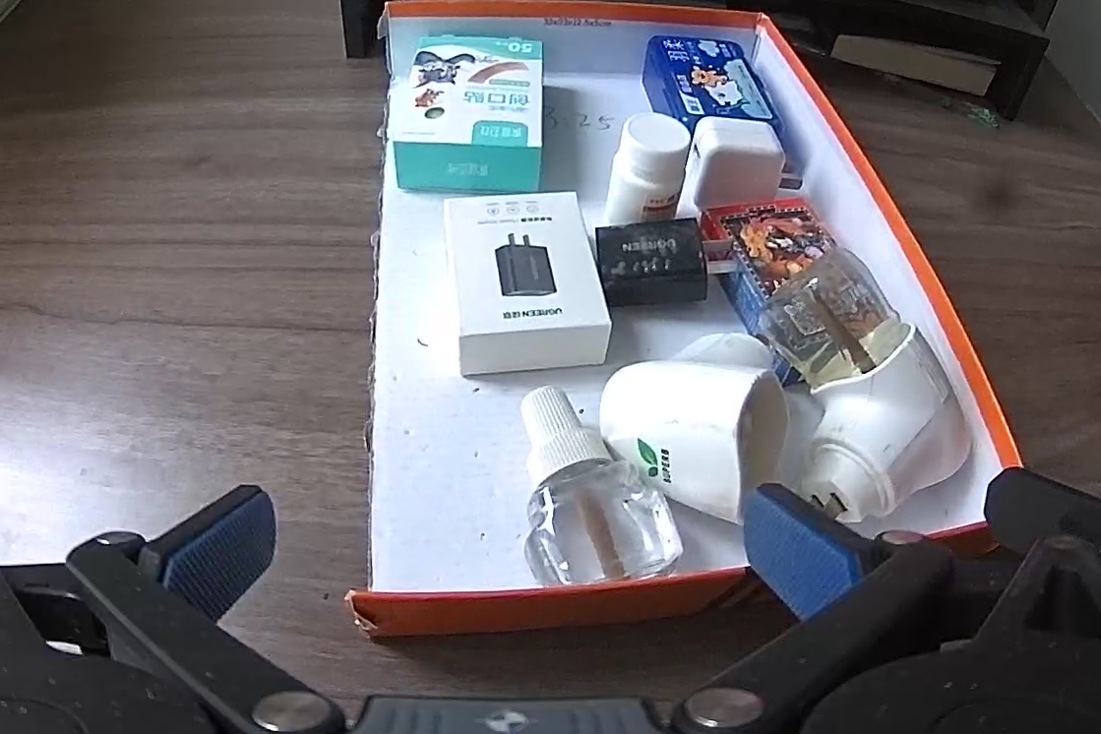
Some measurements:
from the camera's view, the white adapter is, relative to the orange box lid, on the left.
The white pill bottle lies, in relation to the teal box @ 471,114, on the right side of it in the image.
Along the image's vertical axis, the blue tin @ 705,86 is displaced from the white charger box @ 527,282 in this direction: up.
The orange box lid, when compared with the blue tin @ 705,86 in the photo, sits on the right.
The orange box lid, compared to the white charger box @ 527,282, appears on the right side in the image.
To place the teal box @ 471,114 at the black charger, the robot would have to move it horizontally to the right in the image.
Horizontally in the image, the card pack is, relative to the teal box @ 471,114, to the right.
